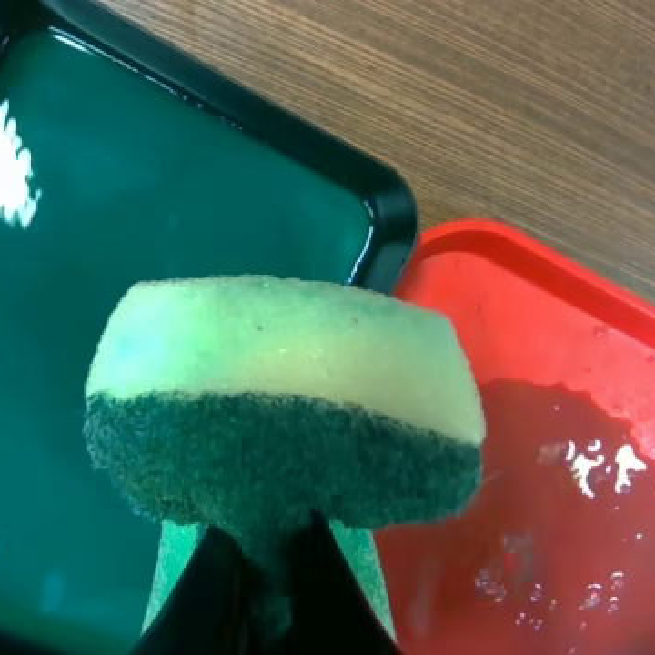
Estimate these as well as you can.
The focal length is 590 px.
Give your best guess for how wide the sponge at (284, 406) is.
Something like 5.8 centimetres.
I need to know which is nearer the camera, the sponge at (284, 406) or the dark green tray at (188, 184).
Should be the sponge.
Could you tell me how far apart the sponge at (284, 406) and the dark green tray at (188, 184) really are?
The distance is about 19.1 centimetres.
